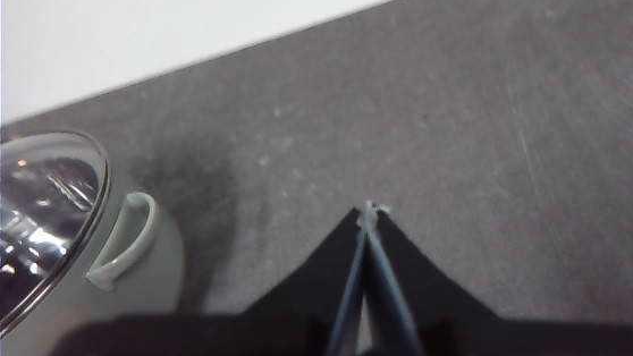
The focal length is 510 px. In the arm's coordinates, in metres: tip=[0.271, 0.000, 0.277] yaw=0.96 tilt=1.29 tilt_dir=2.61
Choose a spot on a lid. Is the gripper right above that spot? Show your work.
Lid: pixel (53, 172)
Where the gripper would land: below the picture
Error right in the picture: about -0.336 m
Error up in the picture: about 0.250 m
Picture right, in the arm's axes = (cos(yaw), sin(yaw)) = (cos(0.96), sin(0.96)) = (0.574, 0.819)
Picture up, in the arm's axes = (-sin(yaw), cos(yaw)) = (-0.819, 0.574)
Move = error right * picture right + error up * picture up = -0.336 * (0.574, 0.819) + 0.250 * (-0.819, 0.574) = (-0.398, -0.132) m
Goal = tip + move = (0.271, 0.000) + (-0.398, -0.132) = (-0.127, -0.132) m
Distance to move = sqrt((-0.398)^2 + (-0.132)^2) = 0.419 m
Lined up (within 0.02 m)? 0.419 >= 0.02, so no
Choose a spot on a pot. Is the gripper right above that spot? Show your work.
Pot: pixel (92, 252)
Where the gripper would land: below the picture
Error right in the picture: about -0.232 m
Error up in the picture: about 0.133 m
Picture right, in the arm's axes = (cos(yaw), sin(yaw)) = (cos(0.96), sin(0.96)) = (0.574, 0.819)
Picture up, in the arm's axes = (-sin(yaw), cos(yaw)) = (-0.819, 0.574)
Move = error right * picture right + error up * picture up = -0.232 * (0.574, 0.819) + 0.133 * (-0.819, 0.574) = (-0.242, -0.114) m
Goal = tip + move = (0.271, 0.000) + (-0.242, -0.114) = (0.029, -0.114) m
Distance to move = sqrt((-0.242)^2 + (-0.114)^2) = 0.268 m
Lined up (within 0.02 m)? 0.268 >= 0.02, so no
